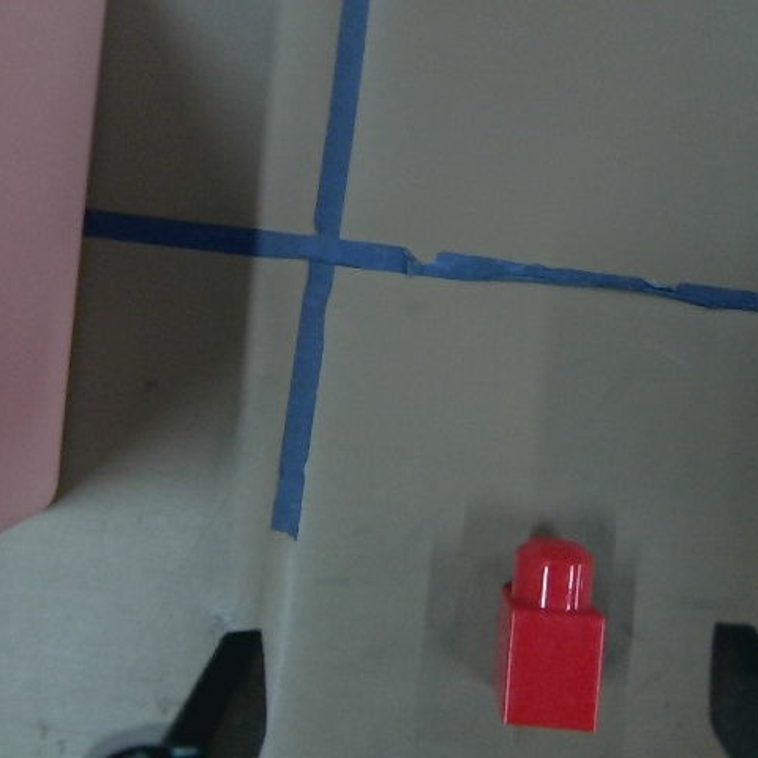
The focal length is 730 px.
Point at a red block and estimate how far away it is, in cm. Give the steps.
Position in the image: (550, 640)
Endpoints: (544, 725), (559, 538)
Span in the image = sqrt((559 - 544)**2 + (725 - 538)**2) = 188 px
Actual span ~ 6.0 cm
Distance from the camera = focal length * actual span / span in the image = 730 * 6.0 / 188 = 23.3 cm
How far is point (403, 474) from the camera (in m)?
0.267
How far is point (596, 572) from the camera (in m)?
0.268
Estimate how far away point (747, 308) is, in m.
0.269
